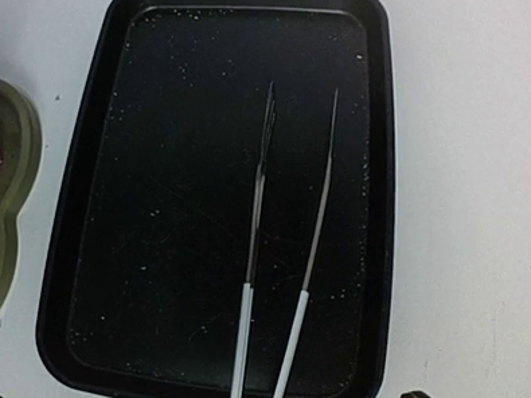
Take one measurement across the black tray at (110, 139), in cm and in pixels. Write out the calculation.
Physical span ≈ 24.0 cm
Edge pixels: (63, 180), (393, 211)
Span in the image = √((393 - 63)² + (211 - 180)²) = 331 px
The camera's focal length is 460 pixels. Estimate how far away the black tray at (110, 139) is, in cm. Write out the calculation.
Distance from the camera = focal length × physical span / span in the image = 460 × 24.0 / 331 = 33.4 cm
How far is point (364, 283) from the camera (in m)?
0.307
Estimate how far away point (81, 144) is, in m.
0.350
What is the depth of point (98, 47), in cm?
37.2
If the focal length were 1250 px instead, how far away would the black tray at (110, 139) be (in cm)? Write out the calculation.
Distance from the camera = focal length × physical span / span in the image = 1250 × 24.0 / 331 = 90.6 cm
